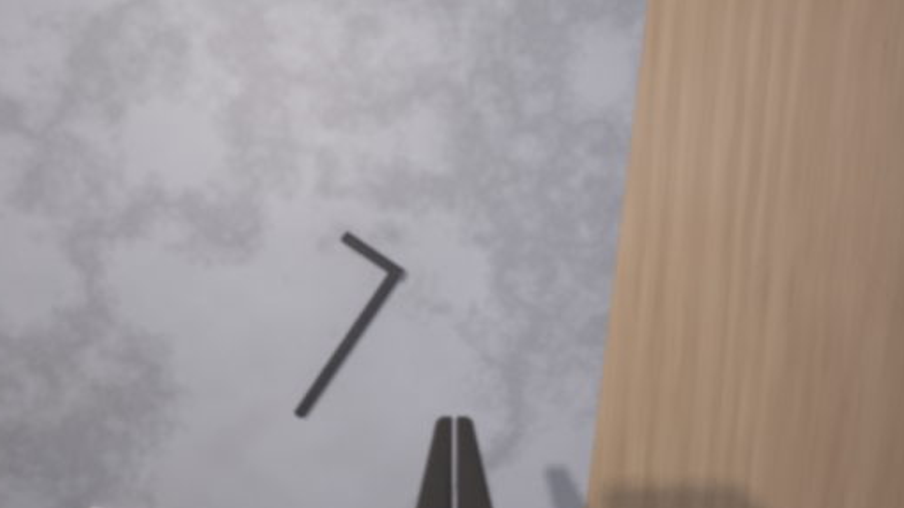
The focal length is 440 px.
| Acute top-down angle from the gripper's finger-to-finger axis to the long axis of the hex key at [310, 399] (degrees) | 56 |
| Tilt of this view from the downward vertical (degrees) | 4 |
